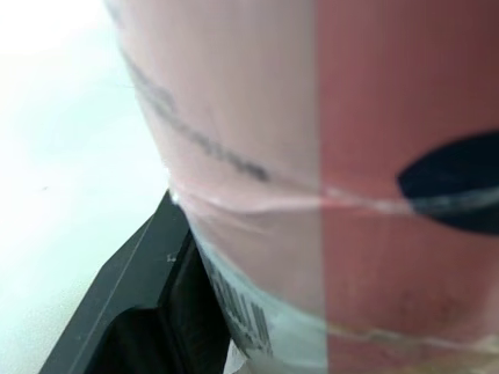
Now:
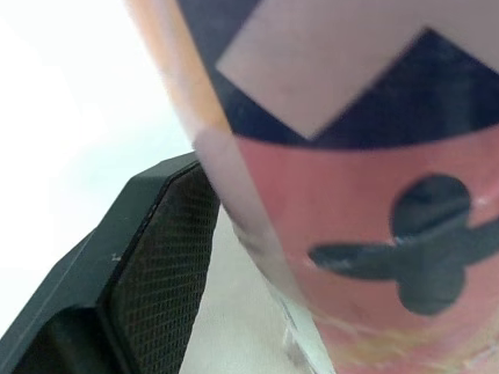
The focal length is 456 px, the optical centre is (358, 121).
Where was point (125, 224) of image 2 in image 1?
on the gripper
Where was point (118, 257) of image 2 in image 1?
on the gripper
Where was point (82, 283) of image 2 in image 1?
on the gripper
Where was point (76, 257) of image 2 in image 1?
on the gripper
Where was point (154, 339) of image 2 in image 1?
on the gripper
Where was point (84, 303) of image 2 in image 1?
on the gripper
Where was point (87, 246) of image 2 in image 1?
on the gripper
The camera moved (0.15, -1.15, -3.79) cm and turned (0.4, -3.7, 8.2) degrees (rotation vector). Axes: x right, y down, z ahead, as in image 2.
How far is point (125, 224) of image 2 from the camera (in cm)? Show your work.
In image 1: it moves with the camera, so can't triangulate
Depth ≈ 6.4 cm
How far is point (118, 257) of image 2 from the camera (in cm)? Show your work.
In image 1: it moves with the camera, so can't triangulate
Depth ≈ 6.0 cm
